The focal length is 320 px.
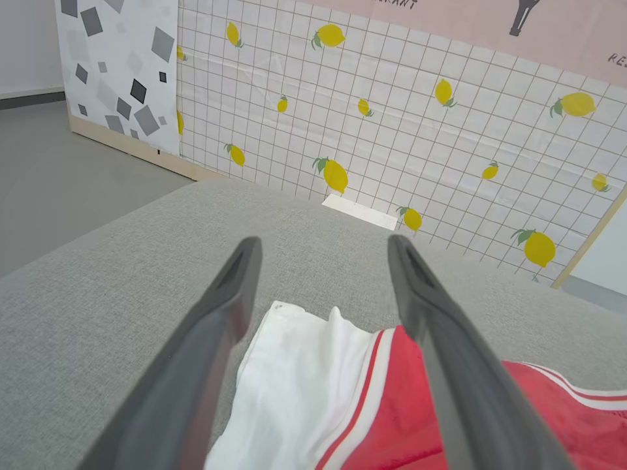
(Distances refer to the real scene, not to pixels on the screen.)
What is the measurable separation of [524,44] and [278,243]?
2.335ft

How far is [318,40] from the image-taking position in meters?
0.78

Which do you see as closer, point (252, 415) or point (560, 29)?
point (252, 415)

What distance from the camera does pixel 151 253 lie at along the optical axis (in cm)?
30.9

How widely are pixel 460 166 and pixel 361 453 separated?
779 mm

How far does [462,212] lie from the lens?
0.87 metres

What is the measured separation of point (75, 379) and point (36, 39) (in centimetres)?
188.5

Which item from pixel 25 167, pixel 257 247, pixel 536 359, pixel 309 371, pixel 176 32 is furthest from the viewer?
pixel 25 167

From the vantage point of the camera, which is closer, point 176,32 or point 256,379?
point 256,379

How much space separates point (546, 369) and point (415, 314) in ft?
0.87

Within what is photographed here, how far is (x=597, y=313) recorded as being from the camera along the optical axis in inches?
14.52

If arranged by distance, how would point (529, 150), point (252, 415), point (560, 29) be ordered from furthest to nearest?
point (529, 150)
point (560, 29)
point (252, 415)

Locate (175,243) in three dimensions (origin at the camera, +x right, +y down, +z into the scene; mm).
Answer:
(-143, 8, 328)

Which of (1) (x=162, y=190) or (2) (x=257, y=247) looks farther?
(1) (x=162, y=190)

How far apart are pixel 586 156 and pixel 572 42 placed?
0.25 meters

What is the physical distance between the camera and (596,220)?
29.88 inches

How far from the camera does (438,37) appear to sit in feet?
2.29

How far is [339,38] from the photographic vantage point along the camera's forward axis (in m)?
0.77

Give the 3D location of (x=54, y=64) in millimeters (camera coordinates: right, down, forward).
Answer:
(-1252, -825, 1445)

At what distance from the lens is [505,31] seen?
2.138 ft

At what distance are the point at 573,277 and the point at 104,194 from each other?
154.0cm

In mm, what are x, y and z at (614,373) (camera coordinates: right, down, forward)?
(275, 127, 282)

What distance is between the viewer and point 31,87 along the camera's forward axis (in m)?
1.43
